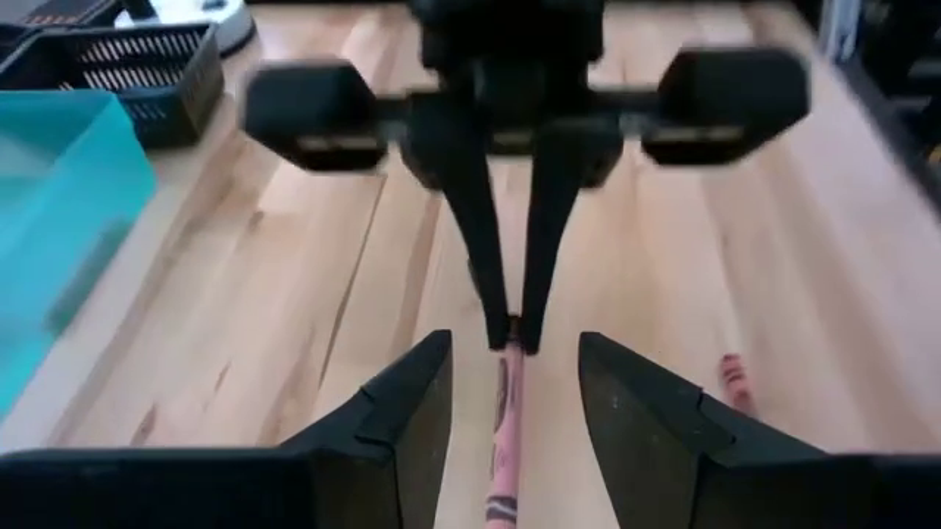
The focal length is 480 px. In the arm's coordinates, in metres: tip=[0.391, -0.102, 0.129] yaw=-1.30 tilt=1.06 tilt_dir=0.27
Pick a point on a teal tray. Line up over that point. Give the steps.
Teal tray: at (77, 174)
Going straight down, the gripper lands at: (510, 432)
Offset right in the image ≈ -0.247 m
Offset up in the image ≈ 0.169 m
Image right, in the arm's axes = (cos(yaw), sin(yaw)) = (cos(-1.30), sin(-1.30)) = (0.267, -0.964)
Image up, in the arm's axes = (-sin(yaw), cos(yaw)) = (0.964, 0.267)
Move = offset right · image right + offset up · image up = -0.247 · (0.267, -0.964) + 0.169 · (0.964, 0.267) = (0.097, 0.283) m
New position = tip + move = (0.391, -0.102) + (0.097, 0.283) = (0.488, 0.181) m
Length of the move = √(0.097² + 0.283²) = 0.299 m
Lined up before moving (within 0.02 m)? 0.299 ≥ 0.02, so no
